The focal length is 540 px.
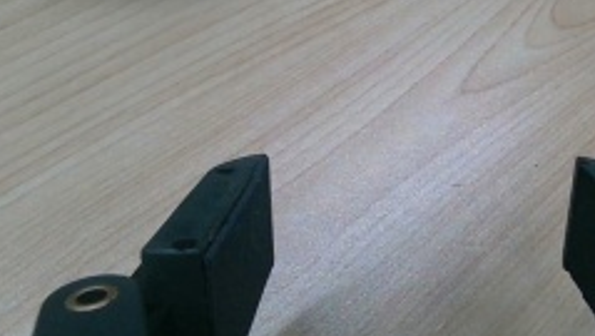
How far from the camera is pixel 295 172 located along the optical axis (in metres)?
0.141

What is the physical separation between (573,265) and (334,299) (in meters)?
0.051

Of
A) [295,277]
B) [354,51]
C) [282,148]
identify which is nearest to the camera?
[295,277]

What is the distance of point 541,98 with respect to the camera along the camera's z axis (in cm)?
14.9

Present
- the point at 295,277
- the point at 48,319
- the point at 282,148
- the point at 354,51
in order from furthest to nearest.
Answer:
the point at 354,51 → the point at 282,148 → the point at 295,277 → the point at 48,319

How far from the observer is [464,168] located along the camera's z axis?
0.137 meters

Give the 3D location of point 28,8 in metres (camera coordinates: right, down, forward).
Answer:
(-0.088, -0.053, 0.191)

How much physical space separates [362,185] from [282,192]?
0.066ft

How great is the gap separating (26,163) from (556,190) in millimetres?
138

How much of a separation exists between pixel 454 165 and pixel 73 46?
0.403 ft

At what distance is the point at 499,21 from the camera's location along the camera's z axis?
0.561ft

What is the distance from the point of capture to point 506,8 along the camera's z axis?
0.571ft

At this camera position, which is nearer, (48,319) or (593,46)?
(48,319)

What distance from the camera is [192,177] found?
143mm

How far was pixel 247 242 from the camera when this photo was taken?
0.088m

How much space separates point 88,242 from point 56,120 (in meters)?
0.043

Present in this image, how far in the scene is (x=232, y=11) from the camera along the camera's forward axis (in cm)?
18.3

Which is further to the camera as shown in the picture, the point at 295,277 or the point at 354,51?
the point at 354,51

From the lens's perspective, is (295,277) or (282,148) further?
(282,148)

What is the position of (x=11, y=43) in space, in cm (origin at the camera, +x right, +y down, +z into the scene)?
(-8.8, -3.9, 18.0)

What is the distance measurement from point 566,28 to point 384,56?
62 mm

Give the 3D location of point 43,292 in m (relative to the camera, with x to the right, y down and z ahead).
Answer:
(-0.056, 0.028, 0.128)

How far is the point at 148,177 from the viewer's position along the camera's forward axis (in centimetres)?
14.5
